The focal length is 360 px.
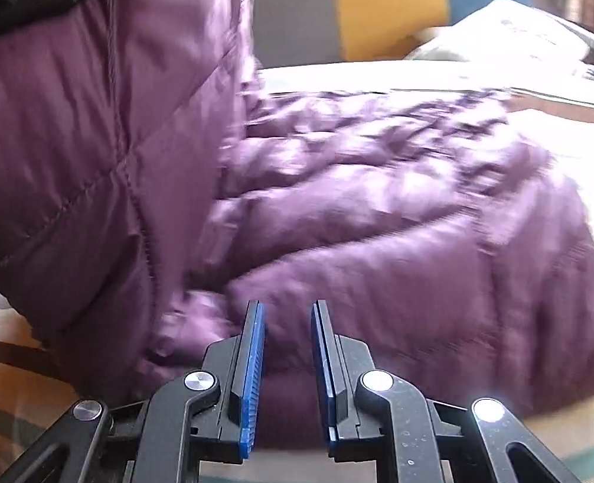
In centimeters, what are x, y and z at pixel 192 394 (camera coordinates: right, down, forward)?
(-2.3, 3.4, 7.4)

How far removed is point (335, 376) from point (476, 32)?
90.1 cm

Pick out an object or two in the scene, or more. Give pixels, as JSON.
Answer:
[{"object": "purple jacket", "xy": [377, 206]}]

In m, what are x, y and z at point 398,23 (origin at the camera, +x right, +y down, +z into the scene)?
(0.327, -0.682, 0.974)

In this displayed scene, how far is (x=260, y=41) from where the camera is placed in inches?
40.27

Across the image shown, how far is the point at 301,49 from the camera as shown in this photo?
103.5 centimetres

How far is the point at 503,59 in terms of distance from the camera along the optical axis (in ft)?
2.079

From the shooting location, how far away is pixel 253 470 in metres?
0.137

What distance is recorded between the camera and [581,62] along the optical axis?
673mm

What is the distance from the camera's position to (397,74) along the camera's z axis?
0.422 meters

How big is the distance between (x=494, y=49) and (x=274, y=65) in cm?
68.0

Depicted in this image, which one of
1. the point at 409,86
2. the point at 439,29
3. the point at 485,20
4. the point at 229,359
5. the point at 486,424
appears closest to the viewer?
the point at 486,424

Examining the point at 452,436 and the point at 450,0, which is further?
the point at 450,0

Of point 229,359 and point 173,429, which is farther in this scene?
point 229,359

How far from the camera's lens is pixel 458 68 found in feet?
1.417

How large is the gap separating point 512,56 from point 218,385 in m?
0.872

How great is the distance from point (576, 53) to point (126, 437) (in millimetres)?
1133

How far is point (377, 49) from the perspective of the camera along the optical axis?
3.365ft
